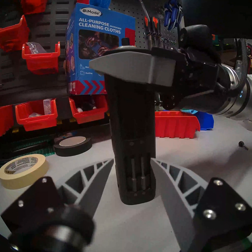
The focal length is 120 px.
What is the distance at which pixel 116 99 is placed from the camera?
0.131m

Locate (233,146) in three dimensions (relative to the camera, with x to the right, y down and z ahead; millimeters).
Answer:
(293, 57, 291)

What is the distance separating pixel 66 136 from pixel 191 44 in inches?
17.55

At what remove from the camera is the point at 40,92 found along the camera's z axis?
1.460 ft

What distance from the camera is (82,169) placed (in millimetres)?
94

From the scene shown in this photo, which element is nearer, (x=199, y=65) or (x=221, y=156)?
(x=199, y=65)

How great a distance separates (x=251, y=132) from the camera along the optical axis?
14.23 inches

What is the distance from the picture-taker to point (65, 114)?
0.486 metres

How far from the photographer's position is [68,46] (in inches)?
13.19

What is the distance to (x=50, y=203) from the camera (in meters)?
0.055

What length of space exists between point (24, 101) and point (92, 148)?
13.06 inches

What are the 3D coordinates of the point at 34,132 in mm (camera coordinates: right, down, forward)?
(-395, 28, 498)

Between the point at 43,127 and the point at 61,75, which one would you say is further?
the point at 61,75

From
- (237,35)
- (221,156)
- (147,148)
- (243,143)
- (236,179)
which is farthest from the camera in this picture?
(237,35)

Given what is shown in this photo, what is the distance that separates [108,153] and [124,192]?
0.577 feet

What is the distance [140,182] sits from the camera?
0.530 ft

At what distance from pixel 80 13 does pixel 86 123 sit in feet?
1.486
